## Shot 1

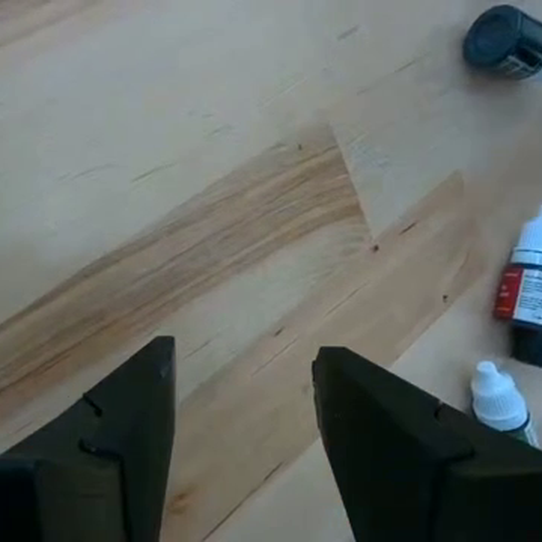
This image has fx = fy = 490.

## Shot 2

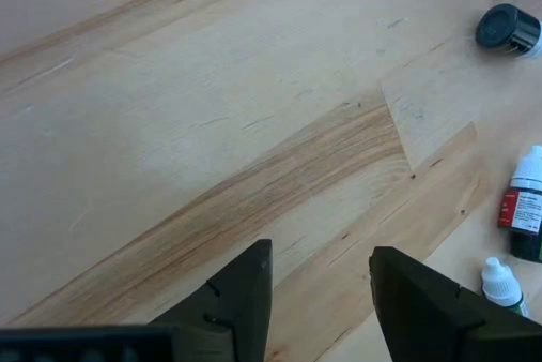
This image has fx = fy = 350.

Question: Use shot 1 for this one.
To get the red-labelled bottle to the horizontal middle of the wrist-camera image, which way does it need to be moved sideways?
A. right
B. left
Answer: B

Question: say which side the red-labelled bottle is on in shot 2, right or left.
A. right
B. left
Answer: A

